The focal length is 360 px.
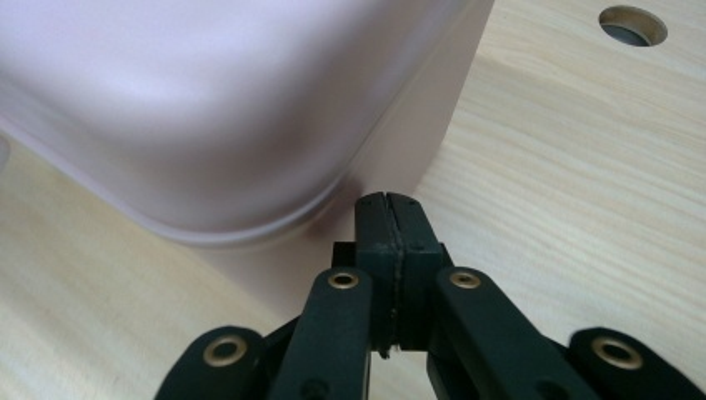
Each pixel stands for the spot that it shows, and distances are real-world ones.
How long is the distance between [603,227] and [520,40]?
157 mm

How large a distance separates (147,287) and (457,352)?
0.174 m

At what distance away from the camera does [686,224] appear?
202mm

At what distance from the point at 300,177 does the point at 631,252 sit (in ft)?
0.654

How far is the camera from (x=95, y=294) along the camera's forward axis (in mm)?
185

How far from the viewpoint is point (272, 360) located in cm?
6.2

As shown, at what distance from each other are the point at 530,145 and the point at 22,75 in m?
0.238

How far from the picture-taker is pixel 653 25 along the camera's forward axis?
28.9 cm

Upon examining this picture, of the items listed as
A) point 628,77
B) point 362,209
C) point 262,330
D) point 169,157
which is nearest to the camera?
point 169,157

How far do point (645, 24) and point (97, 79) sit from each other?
0.383 meters

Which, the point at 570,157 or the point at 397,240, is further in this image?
the point at 570,157

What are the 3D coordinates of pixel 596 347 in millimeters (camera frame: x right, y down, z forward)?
(39, 24, 58)

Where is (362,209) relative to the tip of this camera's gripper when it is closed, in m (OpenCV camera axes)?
(-0.006, -0.004, -0.006)

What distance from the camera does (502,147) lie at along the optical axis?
228 millimetres

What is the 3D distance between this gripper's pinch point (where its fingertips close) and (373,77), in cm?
4.4

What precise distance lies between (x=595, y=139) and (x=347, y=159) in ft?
0.697

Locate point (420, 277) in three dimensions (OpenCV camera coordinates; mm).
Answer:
(15, 17, 79)

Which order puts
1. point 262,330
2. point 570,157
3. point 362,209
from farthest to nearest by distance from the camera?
point 570,157 → point 262,330 → point 362,209

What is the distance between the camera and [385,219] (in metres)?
0.095

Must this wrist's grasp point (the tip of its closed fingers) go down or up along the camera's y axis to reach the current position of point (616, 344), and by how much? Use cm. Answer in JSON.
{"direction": "down", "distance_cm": 1.7}

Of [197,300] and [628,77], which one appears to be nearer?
[197,300]

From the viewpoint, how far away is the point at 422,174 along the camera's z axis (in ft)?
0.694

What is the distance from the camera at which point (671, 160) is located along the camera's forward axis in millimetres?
222

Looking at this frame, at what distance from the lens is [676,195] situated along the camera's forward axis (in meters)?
0.211

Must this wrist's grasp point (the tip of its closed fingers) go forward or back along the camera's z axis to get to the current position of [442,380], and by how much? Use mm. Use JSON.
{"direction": "back", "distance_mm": 42}

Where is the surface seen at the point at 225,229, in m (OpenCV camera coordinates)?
(-0.030, 0.007, 0.086)
